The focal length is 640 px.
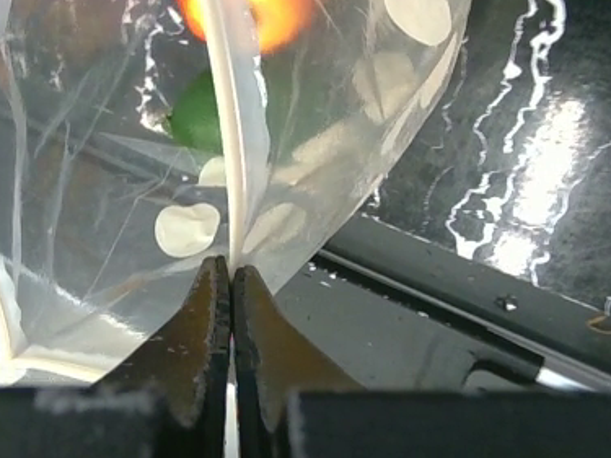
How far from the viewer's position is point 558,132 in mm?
316

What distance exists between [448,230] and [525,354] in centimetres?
8.1

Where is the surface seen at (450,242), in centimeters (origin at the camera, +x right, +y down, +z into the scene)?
(7.8, 0.7, 35.9)

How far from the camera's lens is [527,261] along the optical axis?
0.347 m

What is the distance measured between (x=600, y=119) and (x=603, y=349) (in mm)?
125

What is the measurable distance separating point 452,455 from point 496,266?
33.4cm

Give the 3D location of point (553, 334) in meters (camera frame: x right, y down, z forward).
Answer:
(0.133, 0.057, 0.364)

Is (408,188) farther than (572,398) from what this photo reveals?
Yes

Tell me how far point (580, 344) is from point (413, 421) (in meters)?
0.357

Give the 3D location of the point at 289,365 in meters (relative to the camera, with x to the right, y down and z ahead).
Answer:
(-0.002, 0.019, 0.089)

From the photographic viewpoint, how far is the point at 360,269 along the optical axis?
39.6cm

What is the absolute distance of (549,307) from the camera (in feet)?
1.172

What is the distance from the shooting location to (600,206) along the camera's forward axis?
0.321m

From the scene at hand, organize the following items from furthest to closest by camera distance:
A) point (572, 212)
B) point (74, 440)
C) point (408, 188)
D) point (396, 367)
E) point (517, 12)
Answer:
1. point (396, 367)
2. point (408, 188)
3. point (572, 212)
4. point (517, 12)
5. point (74, 440)

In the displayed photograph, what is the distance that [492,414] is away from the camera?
1.39 inches

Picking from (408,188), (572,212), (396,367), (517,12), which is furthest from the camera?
(396,367)

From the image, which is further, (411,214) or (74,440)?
(411,214)

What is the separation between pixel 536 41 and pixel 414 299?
159 millimetres

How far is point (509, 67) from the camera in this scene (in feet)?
1.029

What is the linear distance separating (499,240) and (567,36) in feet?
0.352

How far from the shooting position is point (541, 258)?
0.343 m

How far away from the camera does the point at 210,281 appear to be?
129 mm

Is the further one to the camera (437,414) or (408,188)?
(408,188)
